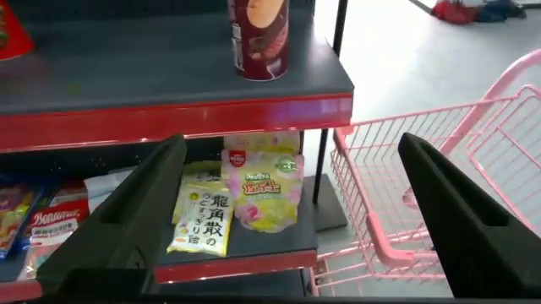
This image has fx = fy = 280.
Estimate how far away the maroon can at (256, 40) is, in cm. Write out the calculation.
True size ≈ 6.1 cm
Endpoints: (232, 40), (287, 40)
Size in the image = 287 - 232 = 55 px
Distance = focal length · true size / size in the image = 280 · 6.1 / 55 = 31.1 cm
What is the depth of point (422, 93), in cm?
201.1
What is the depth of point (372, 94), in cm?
200.9
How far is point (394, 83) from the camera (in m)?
2.104
